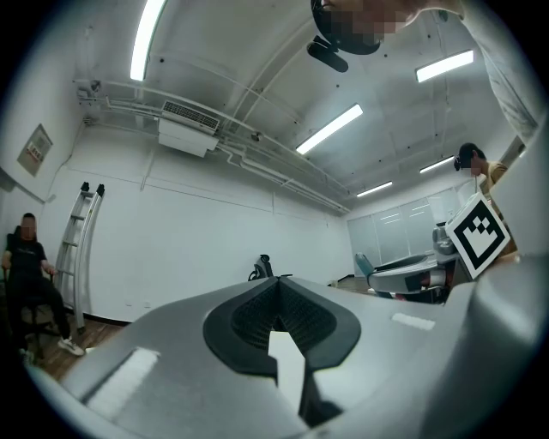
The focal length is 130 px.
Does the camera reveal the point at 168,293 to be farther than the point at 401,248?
No

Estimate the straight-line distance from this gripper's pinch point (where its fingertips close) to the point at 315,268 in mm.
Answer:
13537

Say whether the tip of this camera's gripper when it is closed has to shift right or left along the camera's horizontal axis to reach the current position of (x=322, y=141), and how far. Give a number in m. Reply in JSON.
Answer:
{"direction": "right", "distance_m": 3.761}

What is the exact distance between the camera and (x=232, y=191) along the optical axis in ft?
29.446

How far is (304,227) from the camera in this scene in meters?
12.842

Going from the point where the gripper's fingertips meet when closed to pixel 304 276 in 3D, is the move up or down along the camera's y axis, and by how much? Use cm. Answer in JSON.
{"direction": "down", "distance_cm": 509.2}

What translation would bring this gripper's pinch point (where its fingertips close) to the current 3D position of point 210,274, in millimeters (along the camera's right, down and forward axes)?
(-4000, 3079, 6454)

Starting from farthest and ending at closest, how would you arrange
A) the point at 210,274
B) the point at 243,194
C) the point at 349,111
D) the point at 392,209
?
1. the point at 392,209
2. the point at 243,194
3. the point at 210,274
4. the point at 349,111

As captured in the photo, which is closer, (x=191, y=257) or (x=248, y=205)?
(x=191, y=257)

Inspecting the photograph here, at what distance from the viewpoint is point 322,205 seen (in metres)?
16.562

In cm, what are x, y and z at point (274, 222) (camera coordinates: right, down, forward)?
(-46.9, 20.6, 1069.3)

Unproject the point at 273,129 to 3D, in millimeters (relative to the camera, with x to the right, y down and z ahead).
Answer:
(-563, -6848, 8677)

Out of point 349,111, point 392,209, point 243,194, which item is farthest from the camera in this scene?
point 392,209

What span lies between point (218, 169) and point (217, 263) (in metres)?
6.557

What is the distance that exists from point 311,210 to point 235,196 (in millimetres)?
8775

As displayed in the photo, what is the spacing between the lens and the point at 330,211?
17546mm

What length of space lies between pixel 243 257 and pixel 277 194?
21.279 ft

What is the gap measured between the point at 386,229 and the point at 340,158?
10676mm

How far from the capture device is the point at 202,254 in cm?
660.1

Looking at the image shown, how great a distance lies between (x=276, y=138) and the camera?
9.514 meters

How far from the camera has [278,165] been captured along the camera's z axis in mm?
11479

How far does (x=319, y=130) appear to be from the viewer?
235.80 inches

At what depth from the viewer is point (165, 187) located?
606.8cm

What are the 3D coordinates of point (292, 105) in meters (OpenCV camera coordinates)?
(0.745, -7.539, 6.841)

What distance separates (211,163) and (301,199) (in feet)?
30.737

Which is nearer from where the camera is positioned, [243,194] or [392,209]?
[243,194]

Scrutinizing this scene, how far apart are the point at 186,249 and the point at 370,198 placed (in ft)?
68.010
